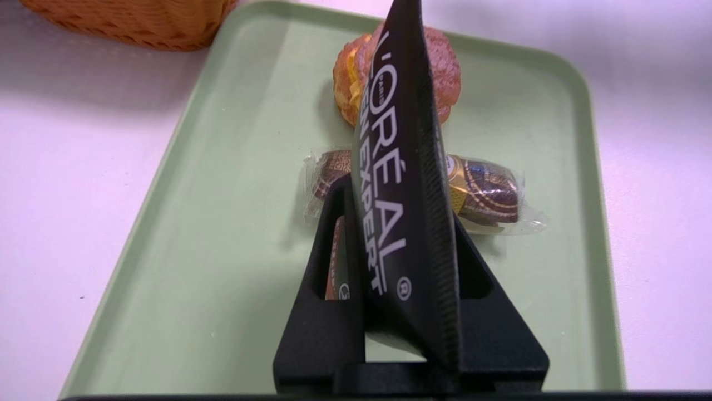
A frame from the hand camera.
What's the range from the camera to the spot at pixel (172, 161)? Answer: About 21.8 cm.
How far is the bun at pixel (445, 72) from me, looking through this camera? Answer: About 19.9 cm.
Find the distance between the bun at pixel (445, 72) and the orange basket at pixel (127, 23). Answer: About 20.0 cm.
